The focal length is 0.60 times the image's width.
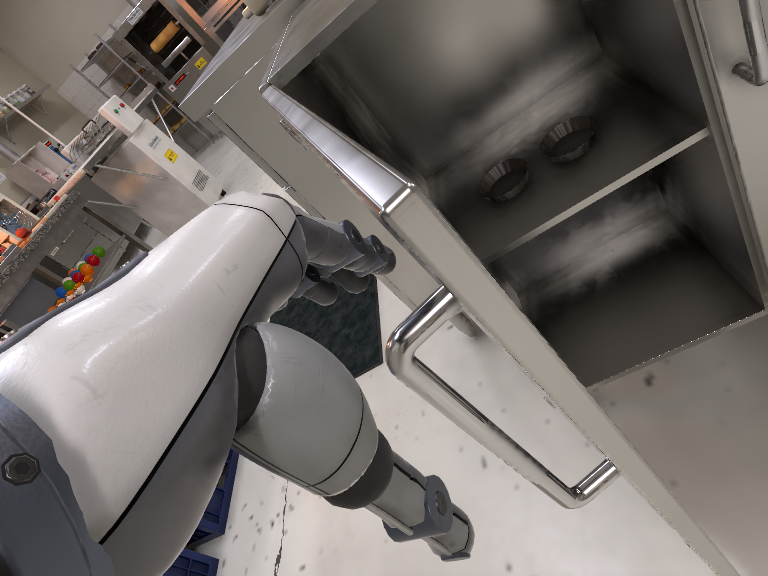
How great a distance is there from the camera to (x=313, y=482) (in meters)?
0.110

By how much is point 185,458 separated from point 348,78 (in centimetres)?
79.5

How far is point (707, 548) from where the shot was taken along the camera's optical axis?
0.414 meters

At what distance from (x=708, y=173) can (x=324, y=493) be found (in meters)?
0.728

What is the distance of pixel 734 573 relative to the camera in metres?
0.472

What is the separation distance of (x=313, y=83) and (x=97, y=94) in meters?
6.795

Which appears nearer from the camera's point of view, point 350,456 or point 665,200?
point 350,456

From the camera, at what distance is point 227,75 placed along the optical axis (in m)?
0.777

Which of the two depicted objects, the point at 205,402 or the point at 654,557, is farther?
the point at 654,557

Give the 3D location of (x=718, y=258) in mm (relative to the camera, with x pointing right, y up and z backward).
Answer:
(602, 53, -844)

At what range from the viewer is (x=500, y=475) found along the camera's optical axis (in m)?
1.001

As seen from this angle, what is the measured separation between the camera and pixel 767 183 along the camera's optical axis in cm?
57.7

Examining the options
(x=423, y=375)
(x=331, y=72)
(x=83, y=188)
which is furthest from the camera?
(x=83, y=188)

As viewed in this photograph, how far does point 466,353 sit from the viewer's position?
1262 mm

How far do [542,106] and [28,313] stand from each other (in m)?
4.378

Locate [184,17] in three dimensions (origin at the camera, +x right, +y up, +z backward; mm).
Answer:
(-2197, 2979, -5166)

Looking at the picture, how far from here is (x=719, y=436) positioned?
2.615 ft

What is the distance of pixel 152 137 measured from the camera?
3547 mm

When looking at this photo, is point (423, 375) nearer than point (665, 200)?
Yes

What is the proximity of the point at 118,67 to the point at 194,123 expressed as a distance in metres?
1.073

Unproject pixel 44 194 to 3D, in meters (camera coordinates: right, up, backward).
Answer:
(-3.500, 0.964, -4.836)

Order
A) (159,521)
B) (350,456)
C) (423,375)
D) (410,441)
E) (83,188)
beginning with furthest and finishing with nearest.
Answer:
(83,188) > (410,441) > (423,375) > (350,456) > (159,521)

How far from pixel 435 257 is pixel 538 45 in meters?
0.734
